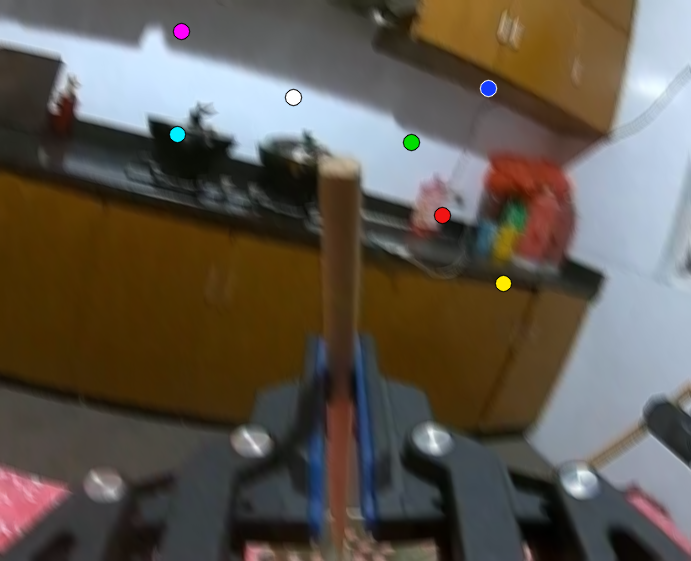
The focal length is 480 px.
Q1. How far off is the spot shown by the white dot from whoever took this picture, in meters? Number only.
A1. 1.81

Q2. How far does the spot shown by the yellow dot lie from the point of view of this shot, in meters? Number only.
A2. 1.73

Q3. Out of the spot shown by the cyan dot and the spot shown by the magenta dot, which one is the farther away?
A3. spot shown by the magenta dot

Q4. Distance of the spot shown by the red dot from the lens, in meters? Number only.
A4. 2.20

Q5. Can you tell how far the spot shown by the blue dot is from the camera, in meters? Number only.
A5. 1.92

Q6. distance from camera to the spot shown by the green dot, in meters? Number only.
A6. 2.03

